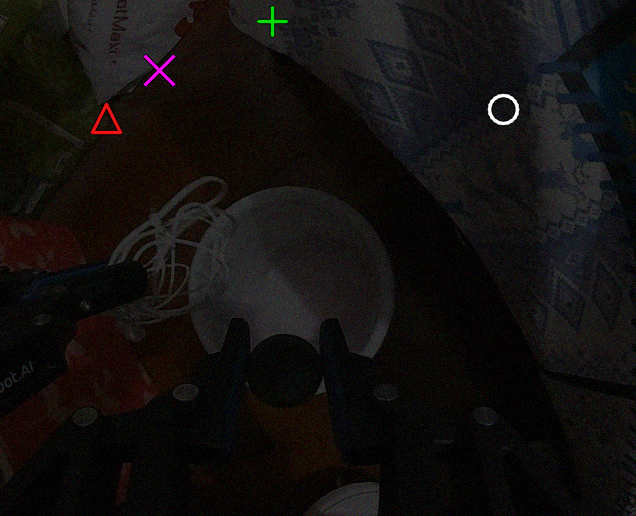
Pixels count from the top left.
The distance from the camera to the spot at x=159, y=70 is 54.0 centimetres.
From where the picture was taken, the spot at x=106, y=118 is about 55.7 centimetres away.
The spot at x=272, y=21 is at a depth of 10.1 centimetres.
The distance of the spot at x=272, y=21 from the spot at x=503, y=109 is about 8.7 centimetres.
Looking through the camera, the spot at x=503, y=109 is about 8.1 centimetres away.
